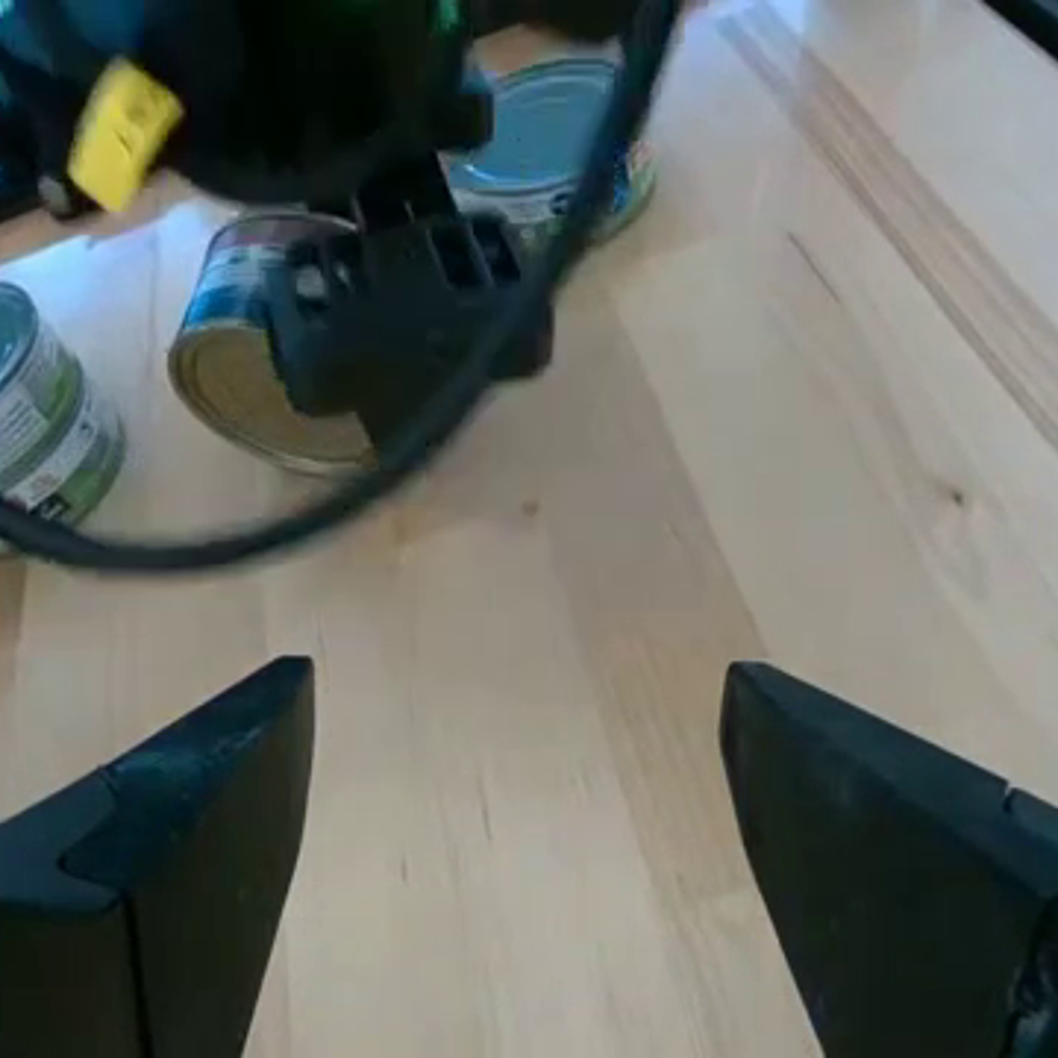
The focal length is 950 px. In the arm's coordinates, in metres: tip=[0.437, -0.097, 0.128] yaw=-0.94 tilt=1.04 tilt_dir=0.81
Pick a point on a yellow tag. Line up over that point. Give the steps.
Yellow tag: at (124, 124)
Spot straight below the gripper: (659, 987)
Error right in the picture ≈ -0.072 m
Error up in the picture ≈ 0.135 m
Picture right, in the arm's axes = (cos(yaw), sin(yaw)) = (cos(-0.94), sin(-0.94)) = (0.590, -0.808)
Picture up, in the arm's axes = (-sin(yaw), cos(yaw)) = (0.808, 0.590)
Move = error right × picture right + error up × picture up = -0.072 × (0.590, -0.808) + 0.135 × (0.808, 0.590) = (0.067, 0.138) m
Target = tip + move = (0.437, -0.097) + (0.067, 0.138) = (0.504, 0.041) m
Distance to move = √(0.067² + 0.138²) = 0.153 m
Lined up before moving (within 0.02 m)? 0.153 ≥ 0.02, so no
